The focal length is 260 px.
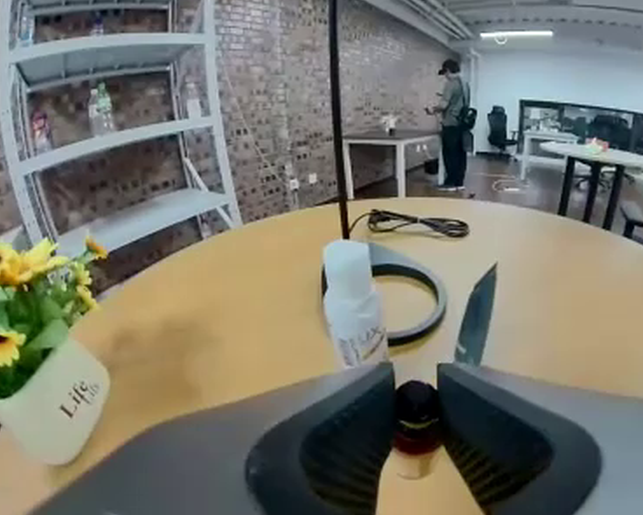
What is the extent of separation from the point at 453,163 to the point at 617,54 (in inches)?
161.15

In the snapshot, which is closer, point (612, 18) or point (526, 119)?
point (612, 18)

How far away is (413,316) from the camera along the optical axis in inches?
11.31

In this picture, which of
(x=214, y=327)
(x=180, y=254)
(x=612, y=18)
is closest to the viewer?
(x=214, y=327)

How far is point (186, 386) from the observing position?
0.851 feet

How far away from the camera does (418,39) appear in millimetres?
3128

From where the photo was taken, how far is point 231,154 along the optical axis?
2.066 meters

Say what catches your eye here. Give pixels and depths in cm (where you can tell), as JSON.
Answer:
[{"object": "knife", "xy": [474, 318], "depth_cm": 16.8}, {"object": "small brown bottle", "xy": [411, 425]}, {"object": "white bottle", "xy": [352, 304], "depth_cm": 16.1}]

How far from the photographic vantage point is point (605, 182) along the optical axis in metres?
2.339

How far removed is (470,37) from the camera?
3.362 m

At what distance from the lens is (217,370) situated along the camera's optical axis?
27.2 cm

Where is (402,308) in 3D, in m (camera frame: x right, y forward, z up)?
(0.094, 0.303, -0.062)

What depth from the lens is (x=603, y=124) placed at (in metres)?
2.174

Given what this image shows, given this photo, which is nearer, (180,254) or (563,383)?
(563,383)

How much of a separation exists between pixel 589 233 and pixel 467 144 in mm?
2970

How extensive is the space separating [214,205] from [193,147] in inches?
28.42

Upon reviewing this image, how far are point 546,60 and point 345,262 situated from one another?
5.823 meters

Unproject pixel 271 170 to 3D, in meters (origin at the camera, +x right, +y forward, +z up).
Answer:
(-0.466, 2.346, 0.762)
